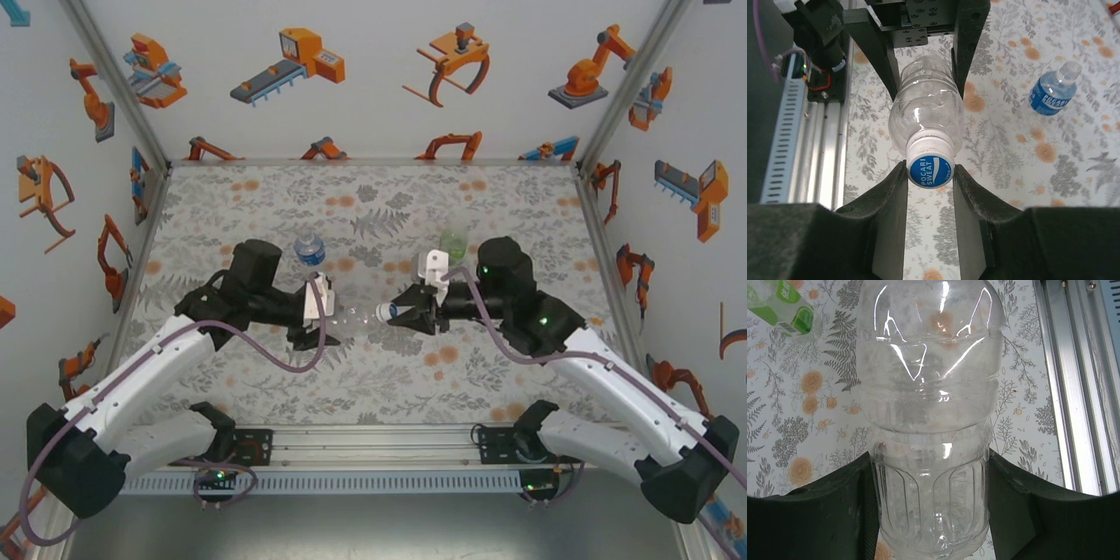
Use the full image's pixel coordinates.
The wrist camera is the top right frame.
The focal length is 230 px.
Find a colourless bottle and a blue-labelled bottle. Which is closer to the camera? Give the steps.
Colourless bottle: pixel (925, 114), depth ≈ 15.8 cm
Blue-labelled bottle: pixel (1051, 93), depth ≈ 36.1 cm
Comparison: 15.8 < 36.1
Closer to the camera: colourless bottle
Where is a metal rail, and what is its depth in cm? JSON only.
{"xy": [805, 128], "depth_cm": 42.8}
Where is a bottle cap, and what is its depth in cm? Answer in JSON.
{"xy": [930, 169], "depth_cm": 13.6}
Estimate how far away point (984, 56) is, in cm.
54.3
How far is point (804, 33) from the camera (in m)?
0.370
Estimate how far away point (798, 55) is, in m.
0.498
